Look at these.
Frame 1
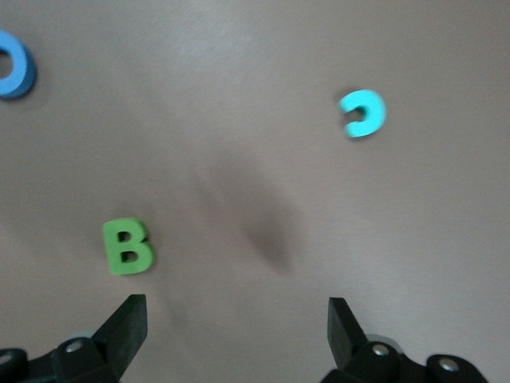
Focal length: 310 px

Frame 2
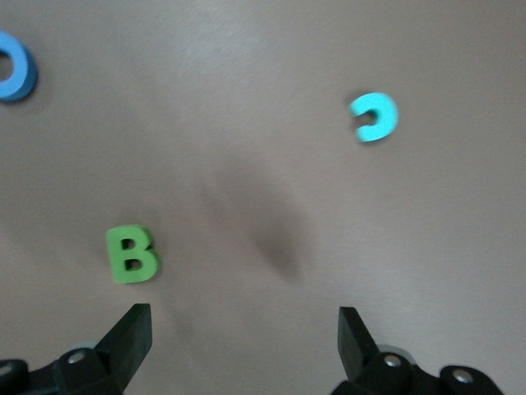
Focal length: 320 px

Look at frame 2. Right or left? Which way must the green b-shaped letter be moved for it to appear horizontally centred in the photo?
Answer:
right
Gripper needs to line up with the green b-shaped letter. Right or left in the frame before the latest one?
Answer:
left
